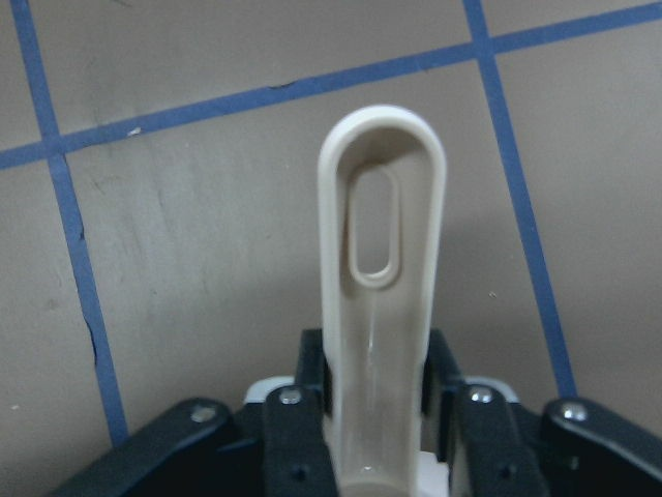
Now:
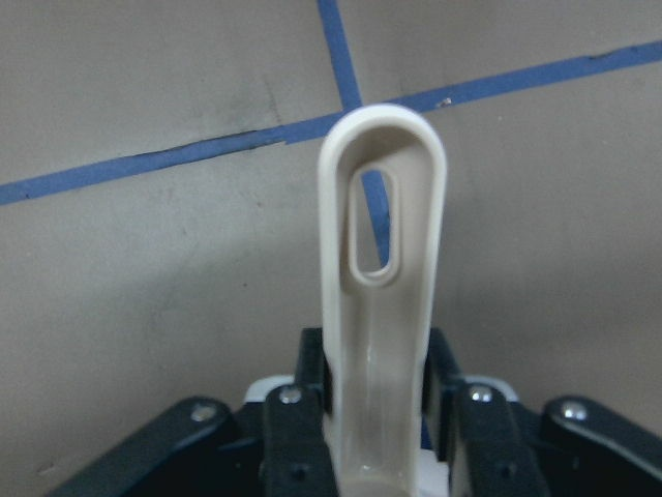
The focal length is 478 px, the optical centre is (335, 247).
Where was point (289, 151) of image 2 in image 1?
out of view
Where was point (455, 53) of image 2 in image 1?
[149, 86]
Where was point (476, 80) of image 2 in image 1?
[168, 110]
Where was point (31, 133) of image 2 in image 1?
out of view
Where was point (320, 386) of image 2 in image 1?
on the gripper
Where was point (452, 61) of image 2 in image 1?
[146, 93]
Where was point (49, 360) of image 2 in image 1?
out of view
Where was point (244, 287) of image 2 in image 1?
out of view
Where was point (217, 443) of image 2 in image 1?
on the gripper
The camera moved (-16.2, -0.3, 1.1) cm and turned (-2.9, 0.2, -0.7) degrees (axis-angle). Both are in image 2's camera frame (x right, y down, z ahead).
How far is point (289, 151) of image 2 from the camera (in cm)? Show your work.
Same point in image 1: out of view, so can't triangulate
Depth ≈ 24.6 cm
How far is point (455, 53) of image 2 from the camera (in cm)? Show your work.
Same point in image 1: (149, 86)
Lens distortion: small
With the camera's turn undone = (149, 86) rotated by (2.9, -0.2, 0.7) degrees = (146, 56)
Disparity in x = 146 − 455 = -309 px
Pixels from centre = 146 − 335 = -189 px
Depth = (focal length × move right − pixels from centre × move ahead) / disparity = (478 × (-16.2) − (-189) × 1.1) / (-309) = (-7743.6 − (-207.9)) / (-309) = -7535.7 / (-309) = 24.4 cm
